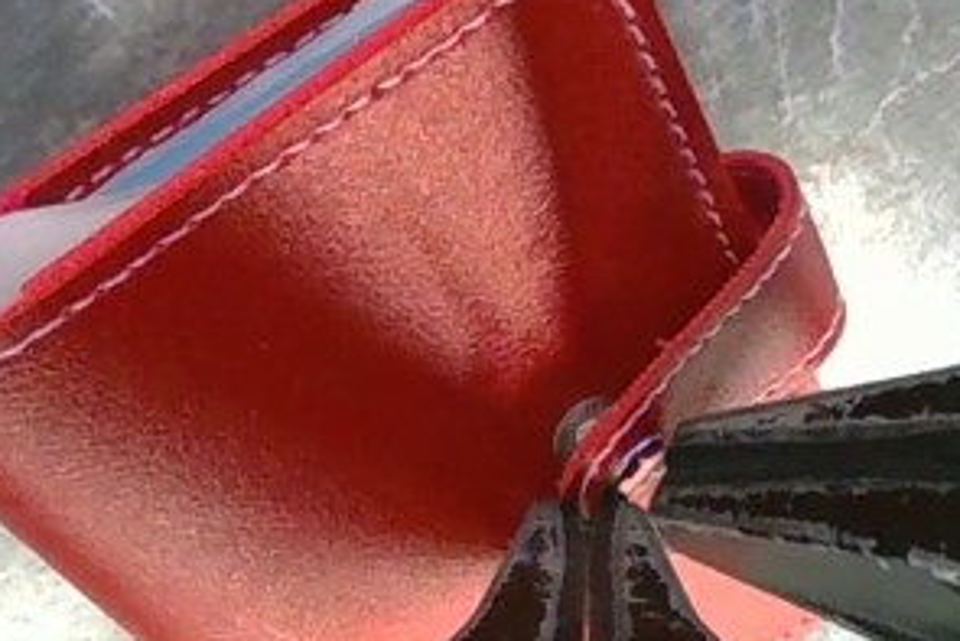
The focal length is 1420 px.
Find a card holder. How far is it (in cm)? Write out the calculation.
Position in the image: (388, 317)
Opposite edges: (46, 556), (685, 79)
Size in pixels = sqrt((685 - 46)**2 + (556 - 79)**2) = 797 px
Physical size ~ 7.3 cm
Depth = focal length * physical size / size in pixels = 1420 * 7.3 / 797 = 13.0 cm
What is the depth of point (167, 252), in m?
0.116
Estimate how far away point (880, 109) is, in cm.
16.6
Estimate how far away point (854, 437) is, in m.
0.126
